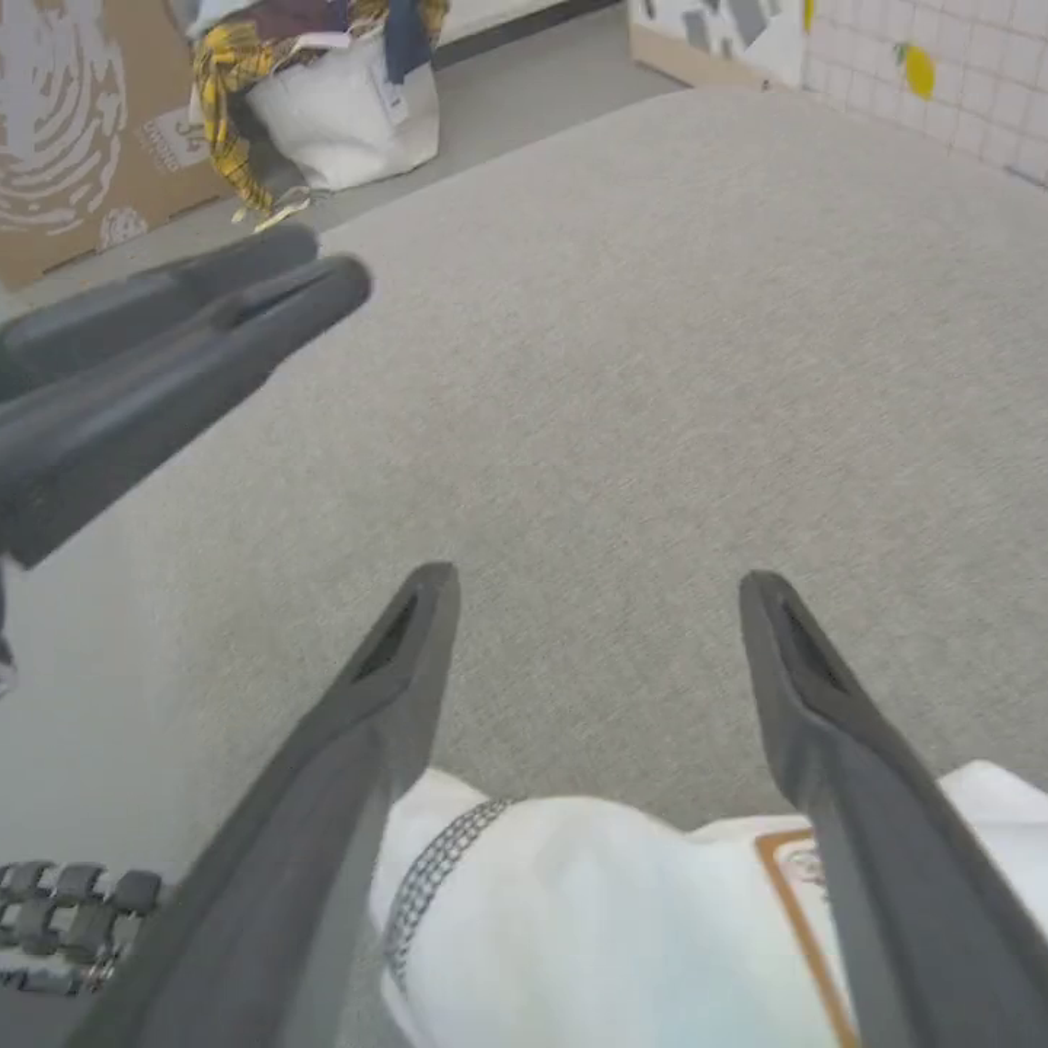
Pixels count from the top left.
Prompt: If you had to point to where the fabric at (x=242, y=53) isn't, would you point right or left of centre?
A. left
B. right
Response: B.

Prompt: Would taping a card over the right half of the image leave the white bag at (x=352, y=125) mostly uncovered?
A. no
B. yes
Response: B.

